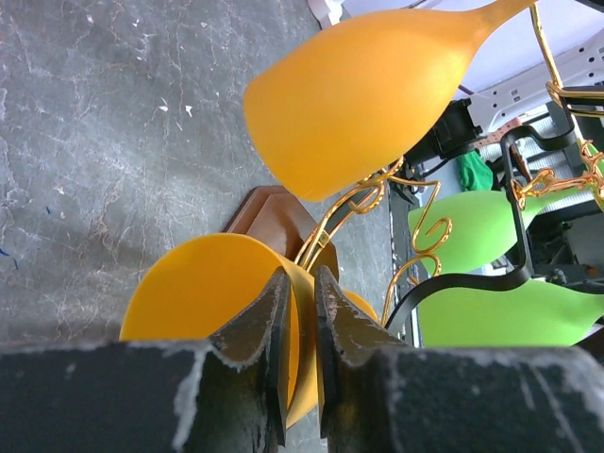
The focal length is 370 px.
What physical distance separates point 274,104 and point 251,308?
0.115 m

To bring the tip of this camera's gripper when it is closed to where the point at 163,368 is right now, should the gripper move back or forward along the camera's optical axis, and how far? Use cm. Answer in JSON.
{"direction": "back", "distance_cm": 11.7}

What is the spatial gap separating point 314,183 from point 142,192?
0.132 metres

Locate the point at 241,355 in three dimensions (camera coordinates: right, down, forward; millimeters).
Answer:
(-12, 24, 68)

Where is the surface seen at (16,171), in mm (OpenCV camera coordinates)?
(-159, -30, 199)

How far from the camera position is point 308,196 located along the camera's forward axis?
0.209 m

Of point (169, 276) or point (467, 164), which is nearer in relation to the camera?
point (169, 276)

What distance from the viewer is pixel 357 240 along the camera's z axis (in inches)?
18.67

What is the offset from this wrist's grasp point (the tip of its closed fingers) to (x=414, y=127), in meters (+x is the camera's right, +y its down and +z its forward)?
(0.054, -0.067, 0.029)

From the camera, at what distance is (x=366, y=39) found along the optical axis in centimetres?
16.7

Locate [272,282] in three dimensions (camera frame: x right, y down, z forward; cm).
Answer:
(-1.2, 1.9, 12.1)

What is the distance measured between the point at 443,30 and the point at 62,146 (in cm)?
22.3

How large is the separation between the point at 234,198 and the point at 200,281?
0.187 m

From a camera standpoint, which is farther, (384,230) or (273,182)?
(384,230)

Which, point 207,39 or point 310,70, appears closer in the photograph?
point 310,70

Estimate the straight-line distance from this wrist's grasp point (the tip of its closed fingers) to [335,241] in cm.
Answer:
28.3

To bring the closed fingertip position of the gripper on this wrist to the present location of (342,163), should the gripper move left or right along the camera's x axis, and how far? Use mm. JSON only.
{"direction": "right", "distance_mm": 20}

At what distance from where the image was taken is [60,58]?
0.238 metres

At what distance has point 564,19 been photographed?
2.172ft

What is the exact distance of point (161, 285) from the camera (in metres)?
0.146

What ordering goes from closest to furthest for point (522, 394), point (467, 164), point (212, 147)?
point (522, 394), point (212, 147), point (467, 164)

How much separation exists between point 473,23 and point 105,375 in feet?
0.664

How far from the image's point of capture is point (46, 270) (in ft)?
0.646

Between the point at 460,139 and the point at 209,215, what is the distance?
46.3 cm

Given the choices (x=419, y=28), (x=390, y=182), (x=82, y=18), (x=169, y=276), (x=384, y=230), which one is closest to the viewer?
(x=169, y=276)

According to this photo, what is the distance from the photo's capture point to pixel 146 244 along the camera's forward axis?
247 mm

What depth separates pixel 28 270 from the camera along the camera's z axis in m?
0.190
